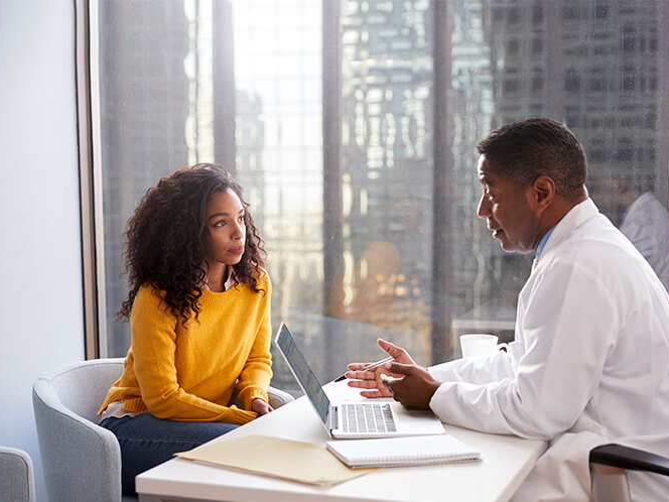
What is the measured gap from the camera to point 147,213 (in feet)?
7.51

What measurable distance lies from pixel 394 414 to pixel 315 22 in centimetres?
196

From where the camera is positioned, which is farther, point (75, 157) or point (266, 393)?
point (75, 157)

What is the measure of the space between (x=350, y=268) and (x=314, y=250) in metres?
0.18

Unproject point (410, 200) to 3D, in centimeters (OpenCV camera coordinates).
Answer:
(32, -21, 293)

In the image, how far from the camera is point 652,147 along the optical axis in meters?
2.62

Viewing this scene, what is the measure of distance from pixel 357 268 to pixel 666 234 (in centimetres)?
123

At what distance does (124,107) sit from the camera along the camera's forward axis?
332 cm

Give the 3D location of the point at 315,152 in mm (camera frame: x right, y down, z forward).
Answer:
(-80, -425, 3064)

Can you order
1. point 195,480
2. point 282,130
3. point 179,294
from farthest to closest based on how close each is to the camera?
point 282,130
point 179,294
point 195,480

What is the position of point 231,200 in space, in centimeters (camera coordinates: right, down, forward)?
(-33, -16, 226)

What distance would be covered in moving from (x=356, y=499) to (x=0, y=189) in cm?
218

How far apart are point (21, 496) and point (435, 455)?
1.09 metres

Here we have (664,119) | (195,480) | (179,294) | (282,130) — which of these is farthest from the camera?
(282,130)

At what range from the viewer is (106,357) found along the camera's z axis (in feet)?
11.1

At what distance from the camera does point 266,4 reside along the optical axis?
313 centimetres

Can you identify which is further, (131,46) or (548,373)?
(131,46)

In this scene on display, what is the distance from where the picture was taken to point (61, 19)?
315 cm

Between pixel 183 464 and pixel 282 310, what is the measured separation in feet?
6.01

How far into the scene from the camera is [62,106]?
3168 mm

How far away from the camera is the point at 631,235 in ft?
8.73

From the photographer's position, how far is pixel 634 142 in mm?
2635
